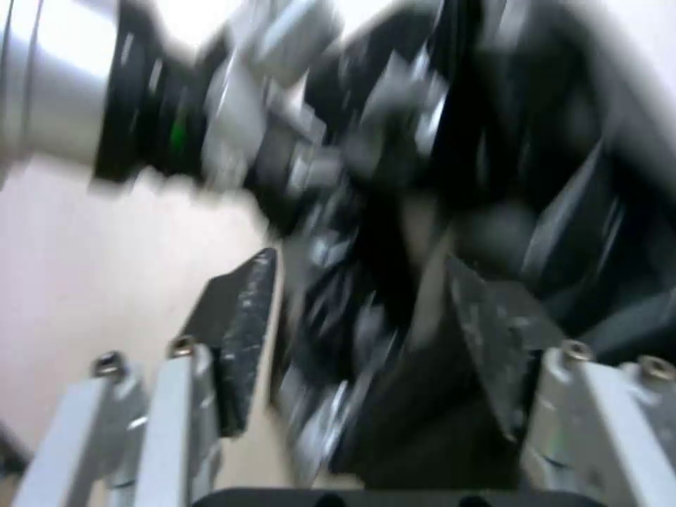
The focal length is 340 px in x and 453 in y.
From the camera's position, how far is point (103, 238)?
0.499m

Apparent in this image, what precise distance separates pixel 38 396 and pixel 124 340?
14.19 inches

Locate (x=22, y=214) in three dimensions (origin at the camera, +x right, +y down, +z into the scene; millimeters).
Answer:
(-565, -53, 600)

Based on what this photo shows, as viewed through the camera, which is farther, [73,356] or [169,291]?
[73,356]

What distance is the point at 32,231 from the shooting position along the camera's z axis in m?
0.595

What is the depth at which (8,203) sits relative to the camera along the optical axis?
615mm

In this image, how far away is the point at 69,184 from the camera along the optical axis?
1.698 feet

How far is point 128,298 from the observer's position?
49.6 centimetres

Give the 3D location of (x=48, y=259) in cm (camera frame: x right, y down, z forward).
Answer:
(-50.6, 0.7, 58.6)

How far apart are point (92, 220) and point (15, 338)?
39.5 centimetres

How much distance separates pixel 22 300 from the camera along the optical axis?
25.80 inches

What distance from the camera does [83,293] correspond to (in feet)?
1.810

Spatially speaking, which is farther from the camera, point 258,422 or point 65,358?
point 65,358

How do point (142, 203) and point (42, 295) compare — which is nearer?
point (142, 203)

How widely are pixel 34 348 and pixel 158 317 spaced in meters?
0.411

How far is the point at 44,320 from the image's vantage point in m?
0.631

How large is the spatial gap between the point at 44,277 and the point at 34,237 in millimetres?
55
